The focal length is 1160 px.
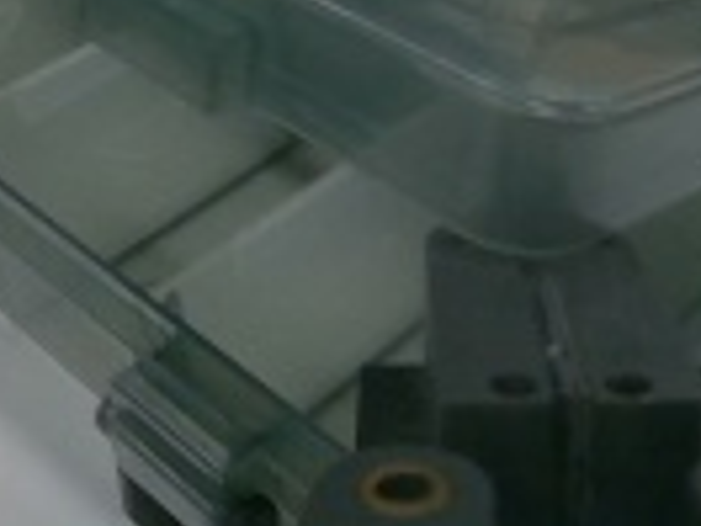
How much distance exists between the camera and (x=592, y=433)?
72mm

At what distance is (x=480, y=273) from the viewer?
0.089 m

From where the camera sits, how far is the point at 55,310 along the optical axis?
15.6 cm

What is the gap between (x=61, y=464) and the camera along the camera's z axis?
0.563ft

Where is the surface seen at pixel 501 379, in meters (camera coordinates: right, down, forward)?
(0.010, 0.008, 0.076)

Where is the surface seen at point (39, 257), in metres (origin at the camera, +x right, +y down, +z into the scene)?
(-0.038, -0.001, 0.145)

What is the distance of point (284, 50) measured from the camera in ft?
0.332

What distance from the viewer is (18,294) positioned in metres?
0.171

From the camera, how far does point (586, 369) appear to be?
7.6 cm

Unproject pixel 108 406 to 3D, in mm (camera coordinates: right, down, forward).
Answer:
(-29, 17, 140)

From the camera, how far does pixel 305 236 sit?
0.142m

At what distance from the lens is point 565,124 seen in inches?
3.38
